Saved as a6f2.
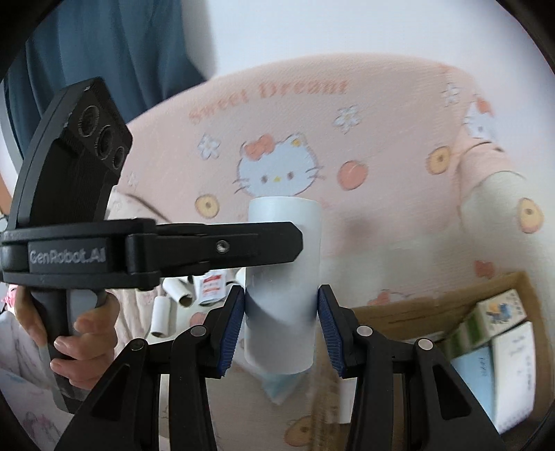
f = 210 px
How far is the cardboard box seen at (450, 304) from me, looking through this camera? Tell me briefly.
Somewhere near 182 millimetres.
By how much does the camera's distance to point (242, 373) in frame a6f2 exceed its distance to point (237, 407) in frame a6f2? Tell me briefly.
52 millimetres.
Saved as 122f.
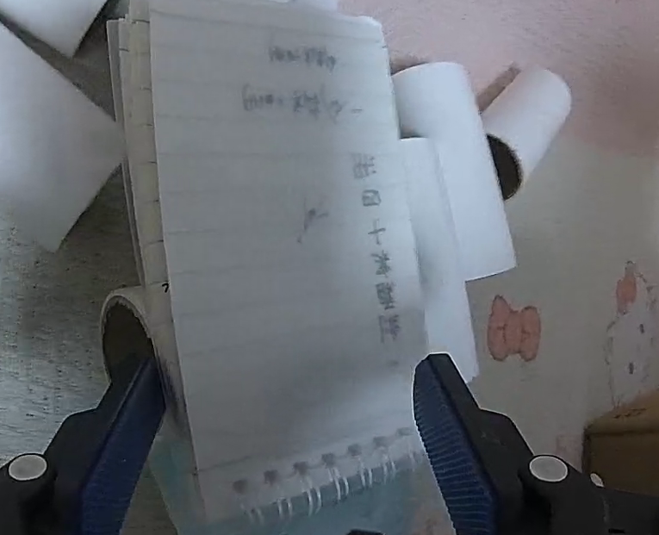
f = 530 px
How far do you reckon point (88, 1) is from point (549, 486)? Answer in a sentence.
It's about 170 millimetres.
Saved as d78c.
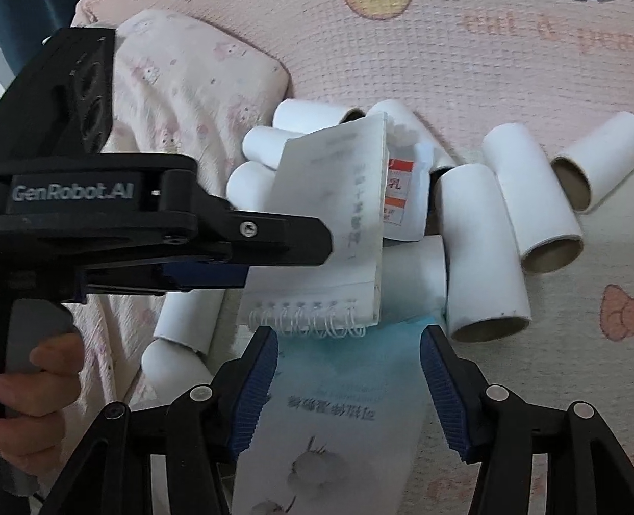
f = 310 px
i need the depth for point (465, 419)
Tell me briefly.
Roughly 66 millimetres.
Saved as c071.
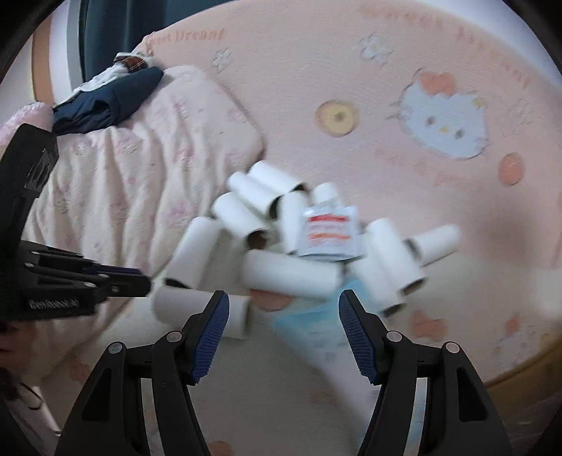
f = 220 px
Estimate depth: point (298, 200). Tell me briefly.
Somewhere near 279 millimetres.
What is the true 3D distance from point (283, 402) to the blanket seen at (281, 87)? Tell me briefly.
Looks like 449 millimetres.
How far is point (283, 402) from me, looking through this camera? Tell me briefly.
Roughly 149 millimetres.
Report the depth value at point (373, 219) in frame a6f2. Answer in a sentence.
I'd say 460 millimetres.
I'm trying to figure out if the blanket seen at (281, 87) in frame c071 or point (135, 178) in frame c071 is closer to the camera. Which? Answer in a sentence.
Point (135, 178) in frame c071 is closest.
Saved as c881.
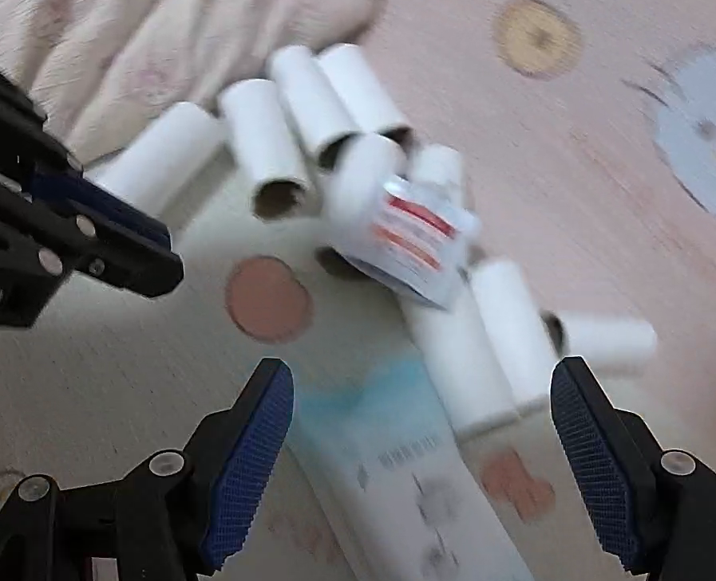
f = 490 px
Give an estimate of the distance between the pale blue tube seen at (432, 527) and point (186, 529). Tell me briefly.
Around 171 millimetres.
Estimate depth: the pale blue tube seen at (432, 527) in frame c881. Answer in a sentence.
That's 211 millimetres.
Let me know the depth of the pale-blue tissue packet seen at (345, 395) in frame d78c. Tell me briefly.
Looks like 121 millimetres.
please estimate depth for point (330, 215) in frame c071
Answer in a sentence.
It's 244 millimetres away.
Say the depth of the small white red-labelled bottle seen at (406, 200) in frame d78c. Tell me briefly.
163 millimetres or so.
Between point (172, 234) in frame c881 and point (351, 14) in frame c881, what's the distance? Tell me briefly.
Roughly 245 millimetres.
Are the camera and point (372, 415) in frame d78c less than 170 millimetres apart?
Yes.
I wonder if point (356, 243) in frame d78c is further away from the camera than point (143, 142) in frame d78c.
No.
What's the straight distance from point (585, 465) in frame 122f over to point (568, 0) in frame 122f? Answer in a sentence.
They're about 325 millimetres apart.
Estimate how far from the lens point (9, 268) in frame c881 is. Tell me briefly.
About 74 millimetres.
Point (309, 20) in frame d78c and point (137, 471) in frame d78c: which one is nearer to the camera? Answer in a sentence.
That's point (137, 471) in frame d78c.
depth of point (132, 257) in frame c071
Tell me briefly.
Close to 225 millimetres.
